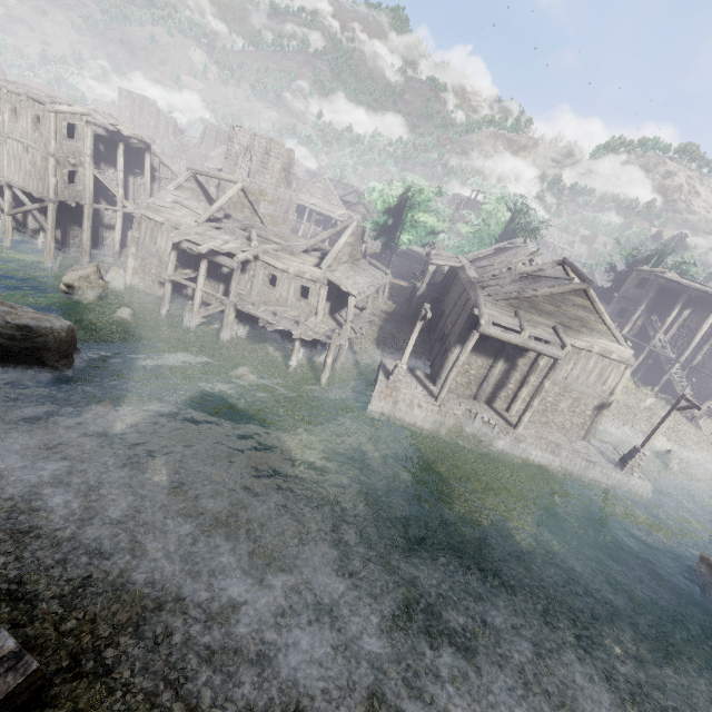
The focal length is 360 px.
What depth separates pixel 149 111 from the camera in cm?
5625

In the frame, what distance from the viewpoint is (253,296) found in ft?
76.9

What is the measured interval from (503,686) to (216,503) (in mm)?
9383

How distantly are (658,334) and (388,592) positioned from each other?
3203cm

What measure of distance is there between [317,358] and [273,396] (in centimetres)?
549

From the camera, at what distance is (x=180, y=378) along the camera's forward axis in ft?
58.0

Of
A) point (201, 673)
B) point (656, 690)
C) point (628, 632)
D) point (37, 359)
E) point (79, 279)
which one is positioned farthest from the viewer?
point (79, 279)

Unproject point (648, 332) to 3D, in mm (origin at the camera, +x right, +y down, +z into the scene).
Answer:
(26301, -2154, 32062)

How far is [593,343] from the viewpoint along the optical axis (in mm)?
19828

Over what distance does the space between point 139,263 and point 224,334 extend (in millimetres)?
9628

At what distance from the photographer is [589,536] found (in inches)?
614

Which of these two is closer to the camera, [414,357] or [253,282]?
[253,282]

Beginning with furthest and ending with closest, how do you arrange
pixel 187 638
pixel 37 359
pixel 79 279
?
pixel 79 279, pixel 37 359, pixel 187 638

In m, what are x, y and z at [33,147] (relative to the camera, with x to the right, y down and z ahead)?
(-20.89, -13.53, 23.09)

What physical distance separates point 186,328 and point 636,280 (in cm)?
3694

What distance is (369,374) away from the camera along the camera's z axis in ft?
76.2

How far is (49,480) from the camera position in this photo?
10539mm

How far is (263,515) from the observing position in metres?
11.7

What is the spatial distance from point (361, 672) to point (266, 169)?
38.6 m

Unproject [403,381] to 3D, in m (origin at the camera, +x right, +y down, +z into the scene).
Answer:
(2.78, 1.47, 20.97)

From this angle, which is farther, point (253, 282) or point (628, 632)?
point (253, 282)

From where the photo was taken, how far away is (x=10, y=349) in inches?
526

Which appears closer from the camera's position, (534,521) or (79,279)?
(534,521)
